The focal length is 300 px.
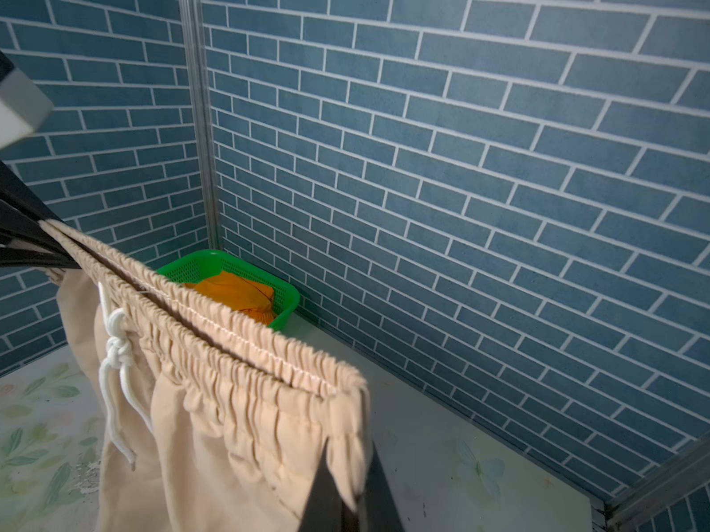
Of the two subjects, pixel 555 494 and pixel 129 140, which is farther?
pixel 129 140

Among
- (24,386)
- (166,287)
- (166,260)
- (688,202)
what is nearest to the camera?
(166,287)

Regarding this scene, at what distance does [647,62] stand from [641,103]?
4.2cm

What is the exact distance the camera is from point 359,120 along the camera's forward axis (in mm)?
605

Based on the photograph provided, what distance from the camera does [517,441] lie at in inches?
26.98

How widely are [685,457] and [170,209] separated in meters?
1.213

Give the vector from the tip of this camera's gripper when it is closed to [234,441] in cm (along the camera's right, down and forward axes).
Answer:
(-4.3, 1.1, 2.1)

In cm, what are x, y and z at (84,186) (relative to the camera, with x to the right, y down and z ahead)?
(-60.9, -16.7, 66.1)

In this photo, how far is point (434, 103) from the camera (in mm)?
523

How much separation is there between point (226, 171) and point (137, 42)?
31.3 centimetres

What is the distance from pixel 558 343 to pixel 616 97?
373mm

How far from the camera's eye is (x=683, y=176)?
408mm

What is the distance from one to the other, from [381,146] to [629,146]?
0.369 metres

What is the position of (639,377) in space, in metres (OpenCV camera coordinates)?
(0.475, 0.175, 0.512)

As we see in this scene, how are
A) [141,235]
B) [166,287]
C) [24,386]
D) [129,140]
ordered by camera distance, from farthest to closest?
1. [141,235]
2. [129,140]
3. [24,386]
4. [166,287]

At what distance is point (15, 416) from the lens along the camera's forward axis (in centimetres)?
54.0

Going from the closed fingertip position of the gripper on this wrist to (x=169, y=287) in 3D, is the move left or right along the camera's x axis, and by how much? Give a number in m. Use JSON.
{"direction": "left", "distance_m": 0.084}

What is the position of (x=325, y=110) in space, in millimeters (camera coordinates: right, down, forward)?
(-61, -302, 635)

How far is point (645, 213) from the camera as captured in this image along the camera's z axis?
17.26 inches

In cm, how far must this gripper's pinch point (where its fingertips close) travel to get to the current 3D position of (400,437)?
64.2

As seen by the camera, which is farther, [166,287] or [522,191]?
[522,191]

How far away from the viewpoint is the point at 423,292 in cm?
67.5

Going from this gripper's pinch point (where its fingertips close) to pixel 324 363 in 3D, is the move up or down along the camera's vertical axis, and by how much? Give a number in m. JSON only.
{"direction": "up", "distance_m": 0.026}

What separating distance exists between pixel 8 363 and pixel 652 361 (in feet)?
4.122

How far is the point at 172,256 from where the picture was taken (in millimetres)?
899

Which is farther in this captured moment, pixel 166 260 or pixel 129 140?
pixel 166 260

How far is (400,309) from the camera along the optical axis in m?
0.726
